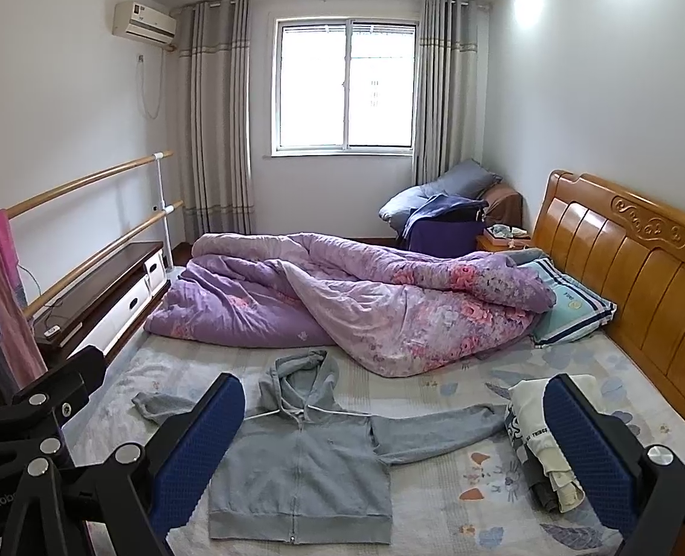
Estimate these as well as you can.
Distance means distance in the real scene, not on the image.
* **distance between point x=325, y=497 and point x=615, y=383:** 1.0 m
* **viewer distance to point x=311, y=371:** 1.2 m
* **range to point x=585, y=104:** 1.6 m
